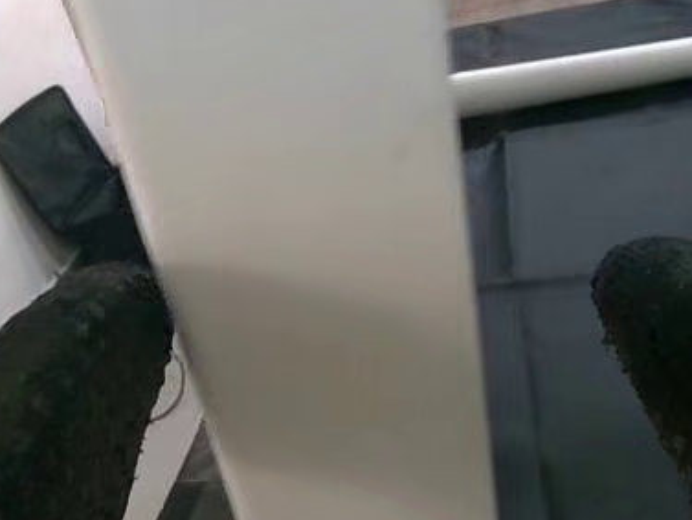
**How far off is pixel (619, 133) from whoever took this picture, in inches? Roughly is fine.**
From the viewpoint of this photo, pixel (619, 133) is 20 inches away.

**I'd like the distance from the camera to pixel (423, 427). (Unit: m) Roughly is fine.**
Measured from the camera, pixel (423, 427) is 0.11 metres away.

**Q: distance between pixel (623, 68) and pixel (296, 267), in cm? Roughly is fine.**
Pixel (296, 267) lies at a distance from pixel (623, 68) of about 52 centimetres.

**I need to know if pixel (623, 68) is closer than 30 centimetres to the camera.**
No

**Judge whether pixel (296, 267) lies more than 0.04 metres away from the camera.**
Yes

